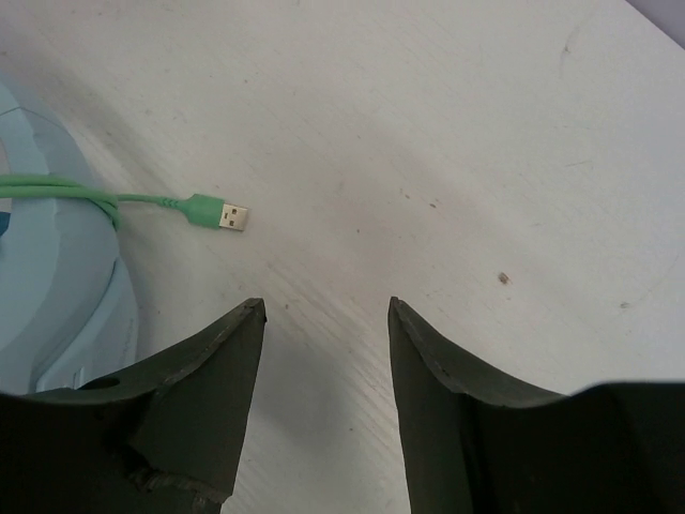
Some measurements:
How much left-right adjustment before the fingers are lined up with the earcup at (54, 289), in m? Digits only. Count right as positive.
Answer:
-0.085
